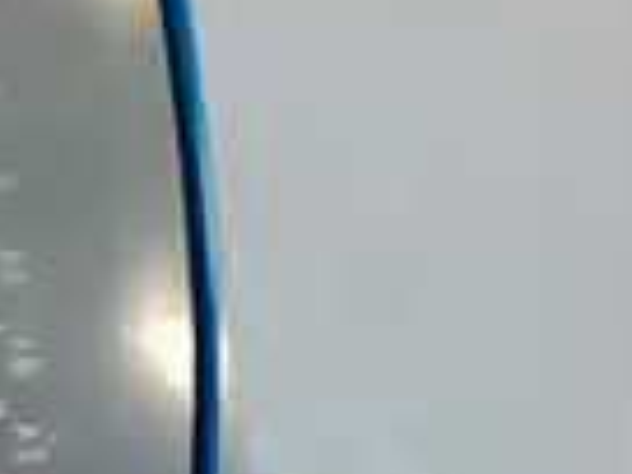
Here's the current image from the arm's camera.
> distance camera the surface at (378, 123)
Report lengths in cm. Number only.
37
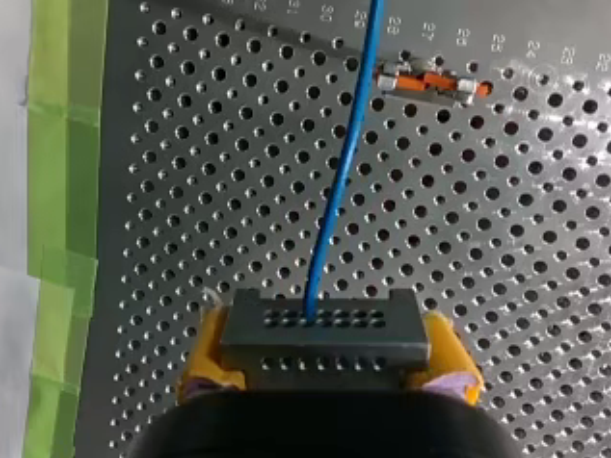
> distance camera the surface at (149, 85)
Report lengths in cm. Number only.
37
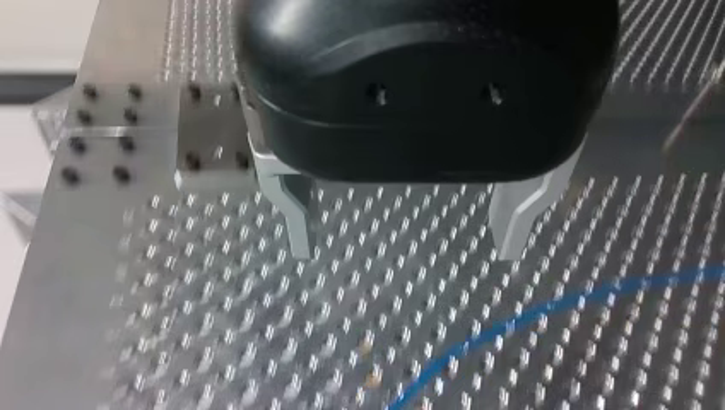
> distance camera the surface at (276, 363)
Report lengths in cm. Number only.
26
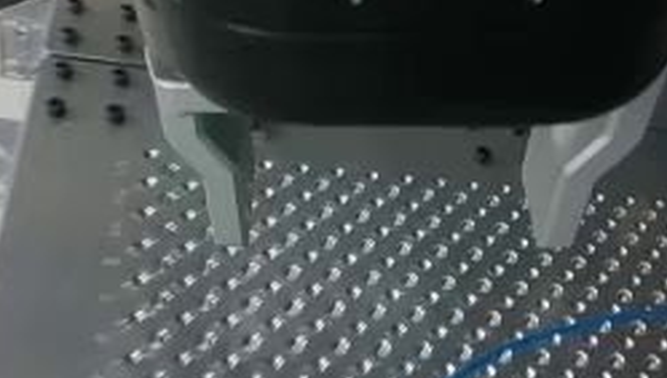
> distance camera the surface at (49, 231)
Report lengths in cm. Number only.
37
